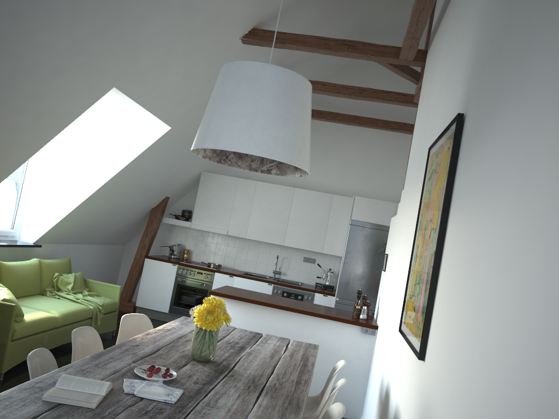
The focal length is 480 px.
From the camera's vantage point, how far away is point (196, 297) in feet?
23.6

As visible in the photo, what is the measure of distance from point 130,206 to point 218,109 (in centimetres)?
467

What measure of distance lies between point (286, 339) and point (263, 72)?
7.15ft

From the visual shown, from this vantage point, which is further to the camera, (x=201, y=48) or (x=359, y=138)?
(x=359, y=138)

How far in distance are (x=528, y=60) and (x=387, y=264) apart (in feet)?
11.2

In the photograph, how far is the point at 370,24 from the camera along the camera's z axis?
22.4 ft

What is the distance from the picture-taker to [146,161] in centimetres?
596

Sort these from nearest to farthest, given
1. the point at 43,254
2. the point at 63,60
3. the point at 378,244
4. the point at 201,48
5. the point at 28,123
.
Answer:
the point at 63,60 → the point at 28,123 → the point at 201,48 → the point at 43,254 → the point at 378,244

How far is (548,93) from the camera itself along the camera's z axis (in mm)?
1288

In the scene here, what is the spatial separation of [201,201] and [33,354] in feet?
17.6

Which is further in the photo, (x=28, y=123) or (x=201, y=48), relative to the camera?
(x=201, y=48)

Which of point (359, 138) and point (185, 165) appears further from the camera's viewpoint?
point (359, 138)

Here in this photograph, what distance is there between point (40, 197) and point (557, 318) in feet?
19.4

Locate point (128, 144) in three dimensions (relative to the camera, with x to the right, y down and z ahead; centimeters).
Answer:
(-178, -76, 570)

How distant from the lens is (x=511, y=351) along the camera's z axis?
122 cm

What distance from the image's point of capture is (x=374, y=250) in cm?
689

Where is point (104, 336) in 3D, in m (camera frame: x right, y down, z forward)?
(-2.11, 1.53, 5.83)

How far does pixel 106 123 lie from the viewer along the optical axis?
5.75 m

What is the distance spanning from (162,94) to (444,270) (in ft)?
11.9

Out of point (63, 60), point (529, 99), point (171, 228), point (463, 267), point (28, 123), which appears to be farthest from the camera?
point (171, 228)

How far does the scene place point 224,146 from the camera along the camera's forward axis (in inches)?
97.9

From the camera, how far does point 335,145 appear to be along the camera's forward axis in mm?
7872

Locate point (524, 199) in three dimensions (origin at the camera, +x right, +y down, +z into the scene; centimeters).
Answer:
(67, -3, 132)
